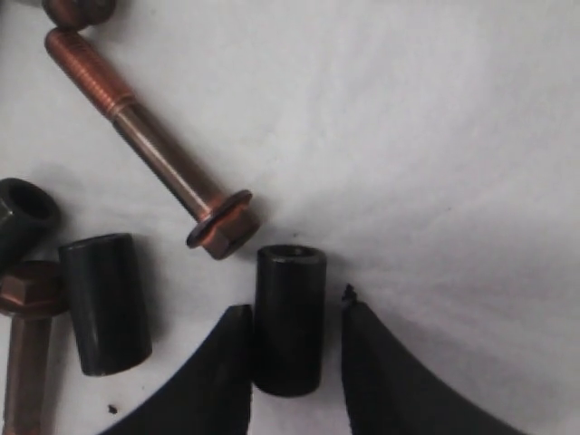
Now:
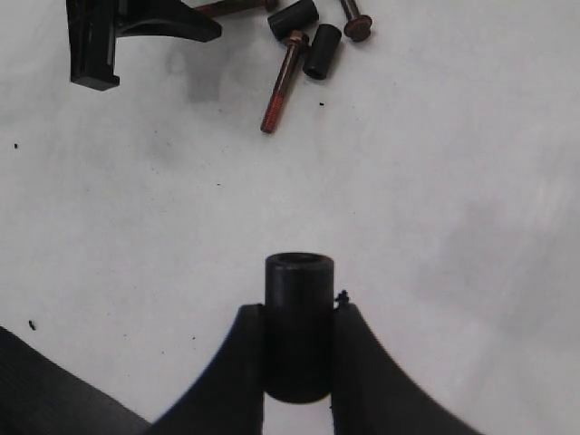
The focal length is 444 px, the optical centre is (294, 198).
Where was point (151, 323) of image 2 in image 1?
out of view
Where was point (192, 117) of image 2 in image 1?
out of view
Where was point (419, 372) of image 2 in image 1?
out of view
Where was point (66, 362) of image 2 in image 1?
out of view
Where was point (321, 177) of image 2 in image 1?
out of view
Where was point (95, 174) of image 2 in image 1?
out of view
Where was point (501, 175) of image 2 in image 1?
out of view
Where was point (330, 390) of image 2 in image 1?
on the gripper
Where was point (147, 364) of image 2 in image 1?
out of view
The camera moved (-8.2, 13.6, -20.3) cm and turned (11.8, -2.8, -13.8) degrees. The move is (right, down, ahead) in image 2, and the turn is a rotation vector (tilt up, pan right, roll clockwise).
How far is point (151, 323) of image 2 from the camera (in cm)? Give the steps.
Match in image 1: out of view, so can't triangulate
Depth by eye: about 31.3 cm
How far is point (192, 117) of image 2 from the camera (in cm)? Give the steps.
Match in image 1: out of view, so can't triangulate
Depth by eye: about 33.4 cm
